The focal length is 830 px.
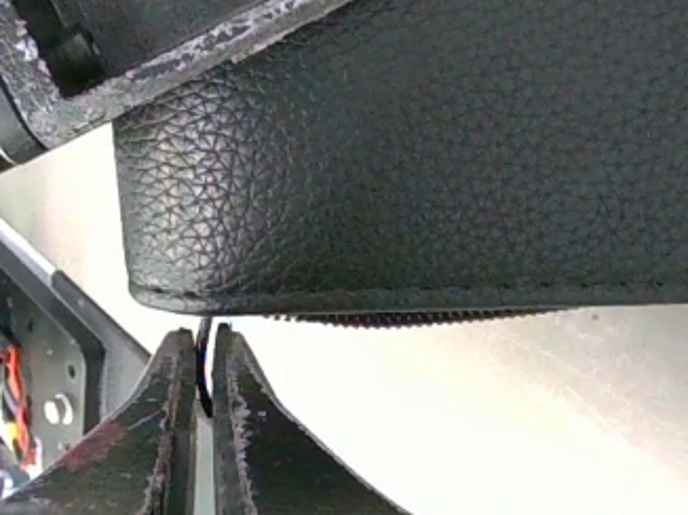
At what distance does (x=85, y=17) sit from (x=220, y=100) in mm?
24

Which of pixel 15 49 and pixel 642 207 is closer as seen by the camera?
pixel 15 49

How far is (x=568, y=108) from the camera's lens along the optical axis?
120mm

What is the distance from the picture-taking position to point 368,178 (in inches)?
4.79

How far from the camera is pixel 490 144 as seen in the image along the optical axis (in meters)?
0.12

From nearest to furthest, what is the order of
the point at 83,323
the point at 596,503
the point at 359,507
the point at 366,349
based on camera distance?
the point at 359,507 < the point at 596,503 < the point at 366,349 < the point at 83,323

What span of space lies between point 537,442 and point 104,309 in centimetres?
19.4

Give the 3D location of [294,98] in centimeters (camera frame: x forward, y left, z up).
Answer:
(12.0, 0.7, 2.3)

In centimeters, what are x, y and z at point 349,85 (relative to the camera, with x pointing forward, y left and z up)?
(12.0, -0.1, 2.5)

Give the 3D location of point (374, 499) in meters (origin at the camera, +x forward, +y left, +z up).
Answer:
(0.080, -0.003, -0.023)

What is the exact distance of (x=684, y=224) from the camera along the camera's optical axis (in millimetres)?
122

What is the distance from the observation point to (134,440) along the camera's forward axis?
0.304 feet

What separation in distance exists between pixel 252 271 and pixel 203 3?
4.0 cm

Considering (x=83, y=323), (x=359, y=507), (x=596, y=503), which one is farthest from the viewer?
(x=83, y=323)

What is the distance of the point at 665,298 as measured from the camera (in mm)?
123

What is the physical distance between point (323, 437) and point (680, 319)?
0.361 ft

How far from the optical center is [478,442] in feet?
0.64

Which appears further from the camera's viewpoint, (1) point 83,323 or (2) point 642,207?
(1) point 83,323

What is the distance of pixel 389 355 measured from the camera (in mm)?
210

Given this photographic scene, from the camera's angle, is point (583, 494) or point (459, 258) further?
point (583, 494)

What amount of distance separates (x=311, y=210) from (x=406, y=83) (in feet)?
0.07

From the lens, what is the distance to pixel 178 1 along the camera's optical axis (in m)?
0.10

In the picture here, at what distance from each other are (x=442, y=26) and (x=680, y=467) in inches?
3.75
